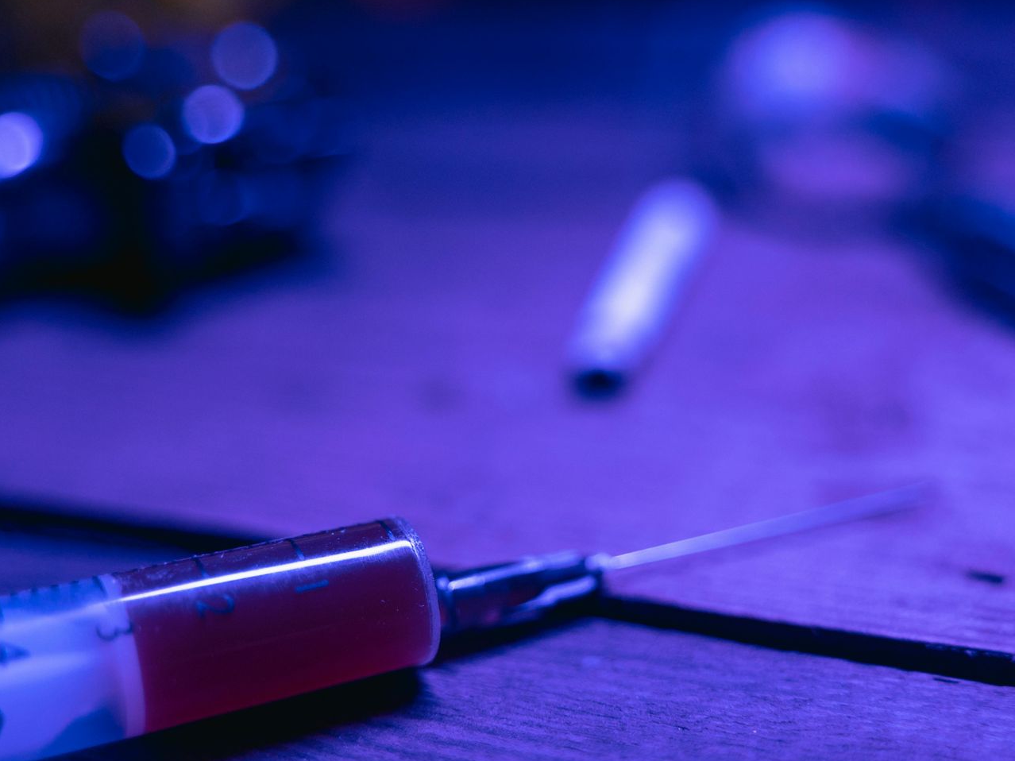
further back: the blurred cylindrical object at (641, 284) or the spot at (214, 691): The blurred cylindrical object at (641, 284).
depth at the spot at (534, 640): 10 cm.
est. distance the spot at (214, 691) to the blurred cylindrical object at (641, 284): 7 cm.
distance camera to the spot at (728, 451): 12 cm.
the spot at (556, 670) range from camera: 10 cm.
